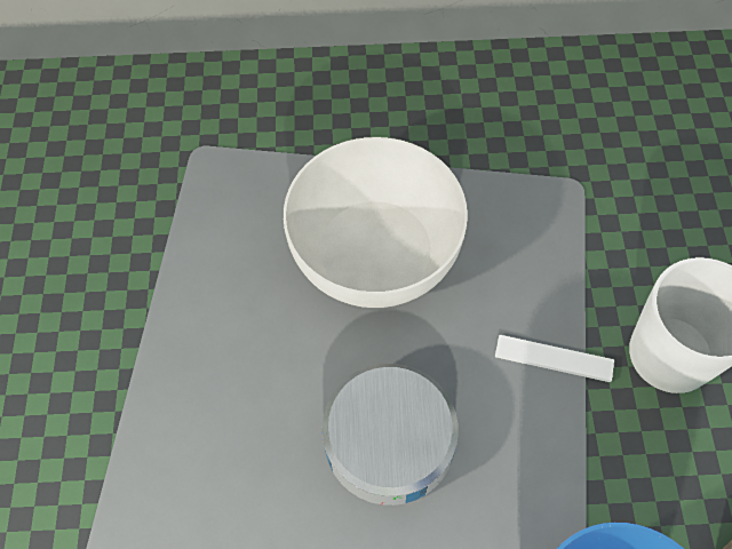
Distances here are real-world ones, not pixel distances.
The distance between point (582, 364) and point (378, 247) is 165 millimetres.
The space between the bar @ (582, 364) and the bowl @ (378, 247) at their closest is 57 millimetres.
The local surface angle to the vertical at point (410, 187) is 33°.
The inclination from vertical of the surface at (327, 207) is 41°.
